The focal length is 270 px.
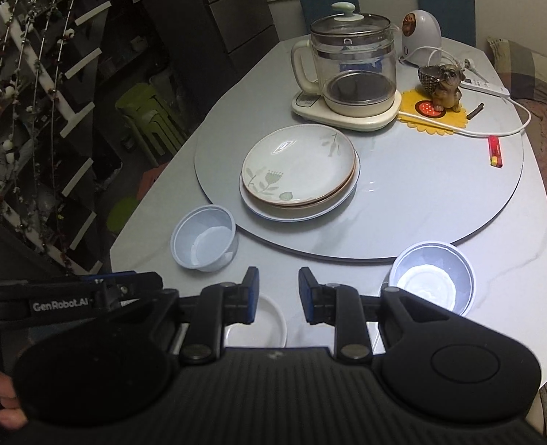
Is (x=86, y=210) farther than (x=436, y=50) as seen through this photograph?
Yes

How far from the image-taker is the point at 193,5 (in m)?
1.12

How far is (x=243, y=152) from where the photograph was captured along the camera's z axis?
0.56 metres

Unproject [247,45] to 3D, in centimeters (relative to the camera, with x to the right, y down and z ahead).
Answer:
(-16.7, -111.7, 145.3)

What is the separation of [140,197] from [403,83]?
1.70m

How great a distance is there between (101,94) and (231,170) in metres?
2.17

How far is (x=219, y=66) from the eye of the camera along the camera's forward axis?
4.827 ft

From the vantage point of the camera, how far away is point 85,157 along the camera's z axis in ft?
3.89

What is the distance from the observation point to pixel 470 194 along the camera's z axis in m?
0.36

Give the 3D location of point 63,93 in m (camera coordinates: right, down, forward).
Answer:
(-1.253, -0.735, 1.103)

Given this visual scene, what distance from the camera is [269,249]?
1.430ft

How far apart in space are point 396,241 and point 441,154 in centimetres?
20.5

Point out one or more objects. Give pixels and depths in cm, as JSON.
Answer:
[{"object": "turntable", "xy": [437, 202], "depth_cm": 37.1}]

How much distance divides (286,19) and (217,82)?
688 mm

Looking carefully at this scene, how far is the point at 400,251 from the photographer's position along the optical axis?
349 millimetres

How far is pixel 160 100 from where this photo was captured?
5.337 ft

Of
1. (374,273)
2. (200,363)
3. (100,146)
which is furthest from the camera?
(100,146)

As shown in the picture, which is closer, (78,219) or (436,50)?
(436,50)
